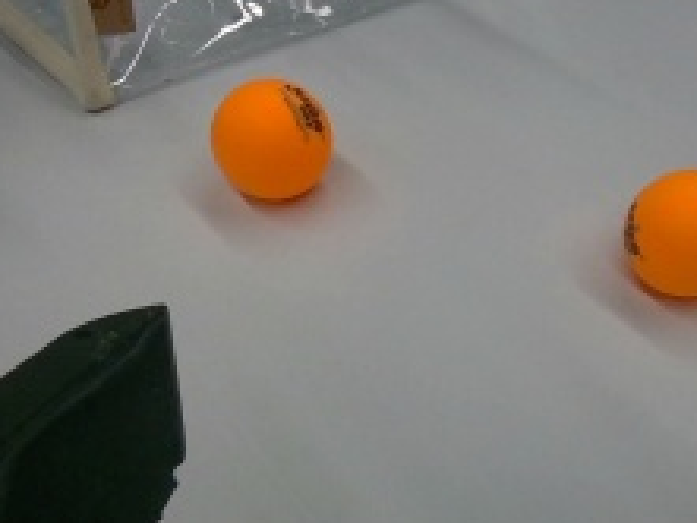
<question>depth of point (121, 348)
[mm] Number only.</question>
<answer>73</answer>
<question>depth of point (395, 326)
[mm] Number only.</question>
<answer>209</answer>
<question>depth of point (329, 395)
[mm] Number only.</question>
<answer>192</answer>
<question>depth of point (600, 237)
[mm] Number only.</question>
<answer>233</answer>
<question>depth of point (641, 23)
[mm] Number only.</question>
<answer>347</answer>
